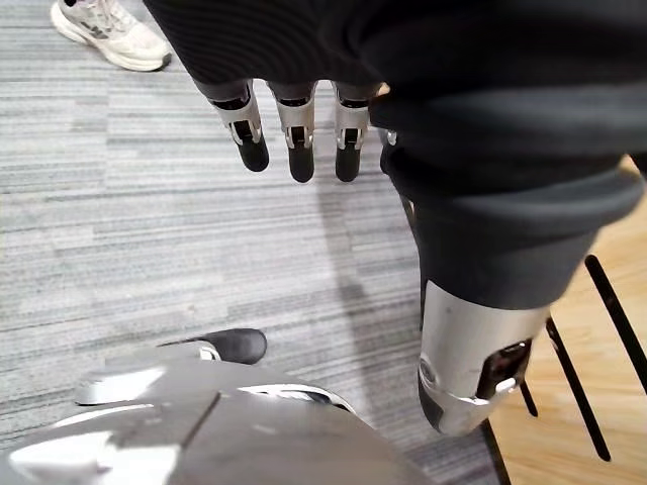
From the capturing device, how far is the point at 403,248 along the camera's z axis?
72.9 centimetres

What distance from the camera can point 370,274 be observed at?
2.248 ft

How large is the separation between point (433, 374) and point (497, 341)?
0.029m

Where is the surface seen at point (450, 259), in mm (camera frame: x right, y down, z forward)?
(28, 2, 73)

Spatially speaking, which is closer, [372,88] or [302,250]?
[372,88]

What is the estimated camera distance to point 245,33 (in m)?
0.065

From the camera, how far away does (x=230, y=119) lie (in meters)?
0.130

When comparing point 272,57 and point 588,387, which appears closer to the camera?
point 272,57

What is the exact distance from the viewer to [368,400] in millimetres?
596

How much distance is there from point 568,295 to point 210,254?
0.594 meters

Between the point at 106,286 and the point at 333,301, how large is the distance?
419mm

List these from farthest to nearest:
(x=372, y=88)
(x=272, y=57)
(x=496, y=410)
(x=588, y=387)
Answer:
(x=496, y=410), (x=588, y=387), (x=372, y=88), (x=272, y=57)

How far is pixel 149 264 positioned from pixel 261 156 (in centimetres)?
52.9

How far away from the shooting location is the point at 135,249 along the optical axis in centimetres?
58.2

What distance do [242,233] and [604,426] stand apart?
64.6 cm

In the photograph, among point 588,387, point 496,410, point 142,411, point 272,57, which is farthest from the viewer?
point 496,410

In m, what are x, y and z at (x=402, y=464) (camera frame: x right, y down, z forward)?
(0.036, 0.108, 0.155)

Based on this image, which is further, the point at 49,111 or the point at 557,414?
the point at 49,111

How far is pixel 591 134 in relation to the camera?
5.0 cm

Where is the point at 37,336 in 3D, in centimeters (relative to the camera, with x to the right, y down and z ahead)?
(-48.4, 14.0, 49.9)

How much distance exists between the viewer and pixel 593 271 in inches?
14.48

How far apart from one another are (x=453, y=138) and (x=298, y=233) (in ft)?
2.048

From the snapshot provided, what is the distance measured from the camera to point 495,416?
565 mm
